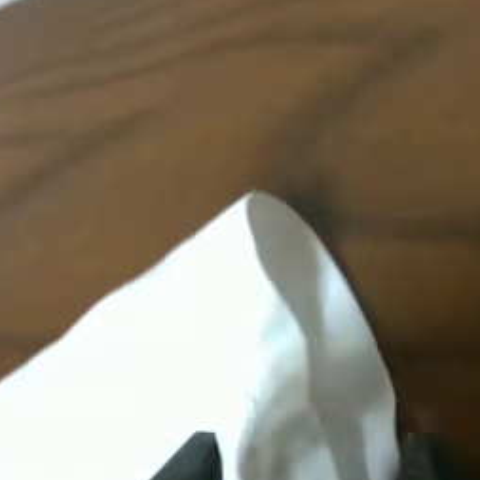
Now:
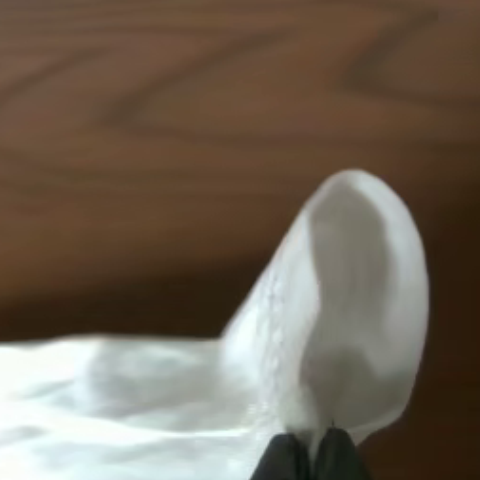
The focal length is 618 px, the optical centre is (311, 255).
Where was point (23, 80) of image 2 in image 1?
out of view
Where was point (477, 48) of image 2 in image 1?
out of view
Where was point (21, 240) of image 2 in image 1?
out of view
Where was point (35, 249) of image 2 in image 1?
out of view
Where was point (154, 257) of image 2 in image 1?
out of view
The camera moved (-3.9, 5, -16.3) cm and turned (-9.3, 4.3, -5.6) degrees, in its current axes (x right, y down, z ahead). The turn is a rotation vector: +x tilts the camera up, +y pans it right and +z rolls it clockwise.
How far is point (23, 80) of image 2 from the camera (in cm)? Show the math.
Match in image 1: out of view, so can't triangulate
Depth ≈ 36.5 cm
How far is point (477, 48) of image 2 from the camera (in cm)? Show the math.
Match in image 1: out of view, so can't triangulate
Depth ≈ 26.9 cm
